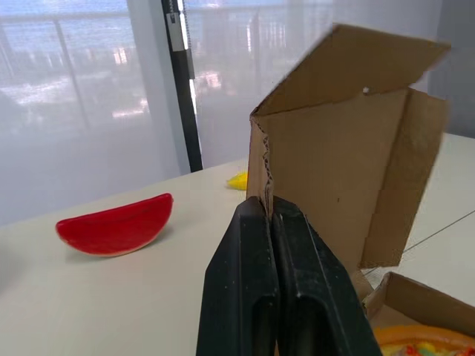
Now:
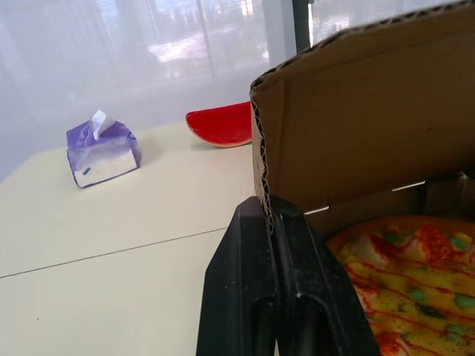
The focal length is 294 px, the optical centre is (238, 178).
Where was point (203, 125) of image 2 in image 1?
[82, 235]
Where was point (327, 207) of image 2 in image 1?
out of view
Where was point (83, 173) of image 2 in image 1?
out of view
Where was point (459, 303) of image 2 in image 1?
out of view
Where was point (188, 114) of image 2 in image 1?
[59, 222]
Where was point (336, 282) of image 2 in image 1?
on the gripper
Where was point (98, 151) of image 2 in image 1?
out of view
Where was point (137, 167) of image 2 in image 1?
out of view
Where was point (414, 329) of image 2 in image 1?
out of view
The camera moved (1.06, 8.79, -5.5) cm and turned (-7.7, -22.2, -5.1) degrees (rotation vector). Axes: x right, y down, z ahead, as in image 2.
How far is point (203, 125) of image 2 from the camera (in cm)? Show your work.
Match in image 1: (82, 235)
Lens distortion: small
With the camera's turn undone = (82, 235) rotated by (7.7, 22.2, 5.1) degrees = (207, 183)
Disparity in y = 183 − 125 = 58 px
Pixels from centre = 183 − 178 = 5 px
Depth = (focal length × move down − pixels from centre × move ahead) / disparity = (294 × 8.79 − 5 × (-5.5)) / 58 = (2584.26 − (-27.5)) / 58 = 2611.76 / 58 = 45.0 cm
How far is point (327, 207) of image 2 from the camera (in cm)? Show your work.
Match in image 1: out of view, so can't triangulate
Depth by eye ≈ 22.2 cm
